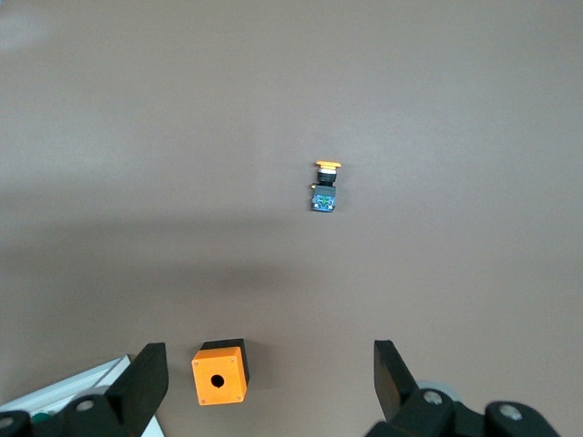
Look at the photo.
how much further forward from fingertips to the orange cube at <219, 373>
Answer:
36.1 cm.
To point directly at the orange cube at <219, 373>, which way does the arm need to shift in the wrist camera view, upward or downward?
Answer:
Down.
Do I correct left or right to get aligned with the orange cube at <219, 373>?
Answer:
Left.
